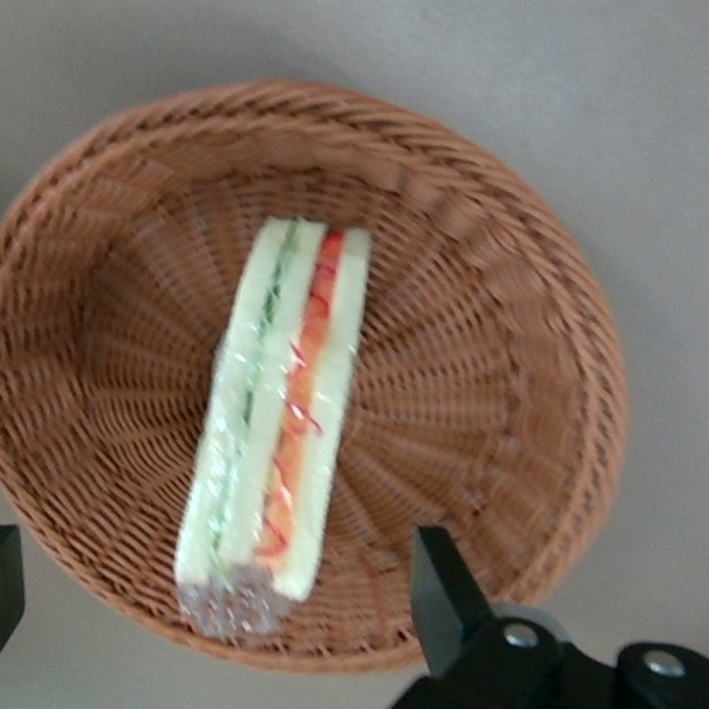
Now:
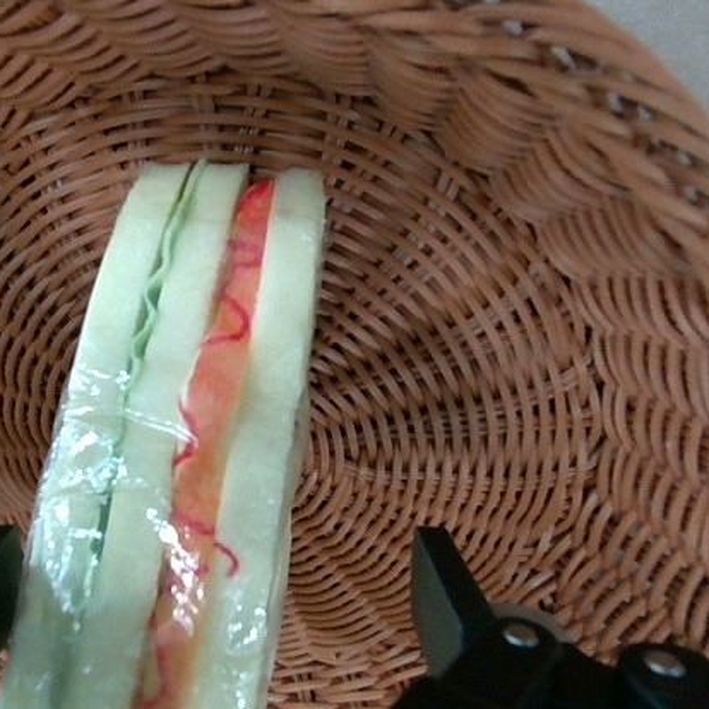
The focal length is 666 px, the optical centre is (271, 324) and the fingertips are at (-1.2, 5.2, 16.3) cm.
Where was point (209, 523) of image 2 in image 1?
[306, 408]
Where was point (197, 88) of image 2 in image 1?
[297, 176]
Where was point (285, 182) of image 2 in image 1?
[350, 235]
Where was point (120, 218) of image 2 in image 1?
[255, 247]
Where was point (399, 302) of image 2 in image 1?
[403, 307]
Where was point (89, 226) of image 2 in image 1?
[220, 250]
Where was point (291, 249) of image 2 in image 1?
[353, 271]
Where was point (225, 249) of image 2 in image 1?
[314, 268]
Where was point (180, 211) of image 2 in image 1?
[290, 246]
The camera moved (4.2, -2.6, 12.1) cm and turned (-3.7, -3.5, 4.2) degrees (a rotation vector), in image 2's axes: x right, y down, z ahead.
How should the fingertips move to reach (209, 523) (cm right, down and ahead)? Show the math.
Same point in image 1: (306, 408)
Lens distortion: small
With the camera's turn undone = (306, 408) rotated by (3.7, 3.5, -4.2) degrees = (351, 361)
Disparity in y = 361 − 523 = -162 px
Pixels from centre = 361 − 324 = 37 px
Depth = (focal length × move down − pixels from centre × move ahead) / disparity = (666 × (-2.6) − 37 × 12.1) / (-162) = (-1731.6 − 447.7) / (-162) = -2179.3 / (-162) = 13.5 cm
Right of the camera = (x − centre x) × depth / focal length = (209 − 271) × 13.5 / 666 = -1.3 cm
Down from the camera = (y − centre y) × depth / focal length = (523 − 324) × 13.5 / 666 = 4.0 cm
Offset = (right, down, depth) − fingertips = (-1.3, 4.0, 13.5) − (-1.2, 5.2, 16.3) = (-0.1, -1.2, -2.8) cm
Is that point where the fingertips would close? maybe
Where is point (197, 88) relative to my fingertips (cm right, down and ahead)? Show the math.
Same point in image 1: (297, 176)
Lens distortion: small
With the camera's turn undone = (297, 176) rotated by (3.7, 3.5, -4.2) degrees = (326, 126)
Disparity in x = 326 − 197 = 129 px
Pixels from centre = 326 − 271 = 55 px
Depth = (focal length × move right − pixels from centre × move ahead) / disparity = (666 × 4.2 − 55 × 12.1) / 129 = (2797.2 − 665.5) / 129 = 2131.7 / 129 = 16.5 cm
Right of the camera = (x − centre x) × depth / focal length = (197 − 271) × 16.5 / 666 = -1.8 cm
Down from the camera = (y − centre y) × depth / focal length = (88 − 324) × 16.5 / 666 = -5.8 cm
Offset = (right, down, depth) − fingertips = (-1.8, -5.8, 16.5) − (-1.2, 5.2, 16.3) = (-0.6, -11.0, 0.2) cm
Is that point where the fingertips would close? no
